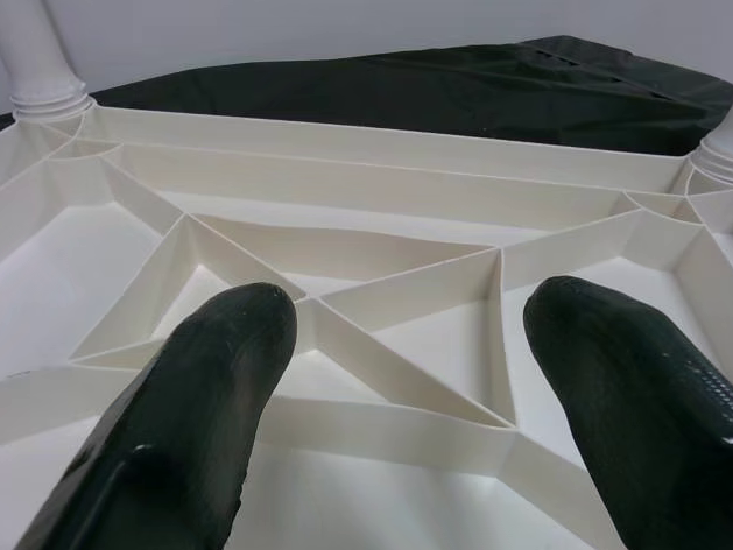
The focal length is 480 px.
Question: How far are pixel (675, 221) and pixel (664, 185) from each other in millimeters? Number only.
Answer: 66

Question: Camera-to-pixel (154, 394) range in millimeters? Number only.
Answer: 61

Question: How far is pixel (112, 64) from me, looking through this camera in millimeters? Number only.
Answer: 365

